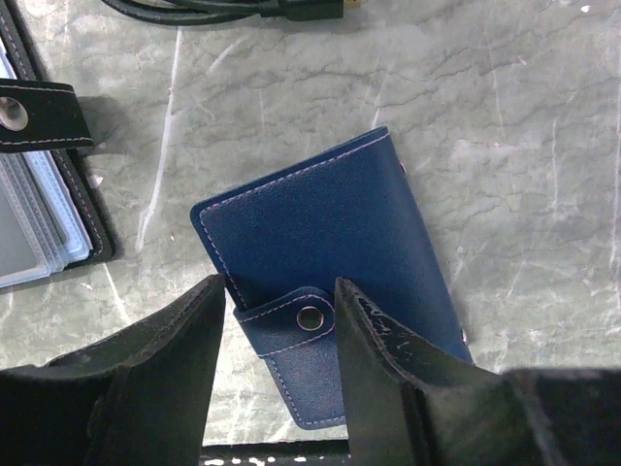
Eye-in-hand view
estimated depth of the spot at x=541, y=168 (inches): 6
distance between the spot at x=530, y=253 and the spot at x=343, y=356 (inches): 4
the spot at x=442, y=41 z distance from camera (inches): 6
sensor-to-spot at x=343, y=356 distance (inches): 5
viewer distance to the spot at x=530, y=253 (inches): 7
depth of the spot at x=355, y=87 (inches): 6
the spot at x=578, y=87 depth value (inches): 6
